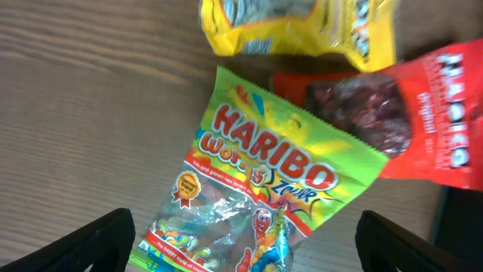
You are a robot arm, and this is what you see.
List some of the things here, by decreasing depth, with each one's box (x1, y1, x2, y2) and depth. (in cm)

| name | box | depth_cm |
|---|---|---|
| red candy packet | [272, 39, 483, 190] | 18.5 |
| yellow candy packet | [201, 0, 398, 72] | 18.2 |

